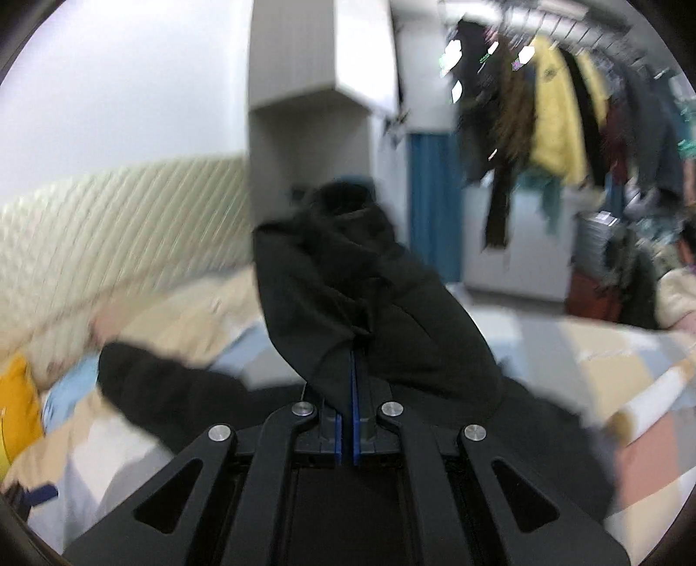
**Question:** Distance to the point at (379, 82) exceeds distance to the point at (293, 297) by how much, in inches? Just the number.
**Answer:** 39.2

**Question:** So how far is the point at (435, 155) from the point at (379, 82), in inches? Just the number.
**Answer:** 30.9

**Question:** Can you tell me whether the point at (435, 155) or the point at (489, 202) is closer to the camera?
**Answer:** point at (489, 202)

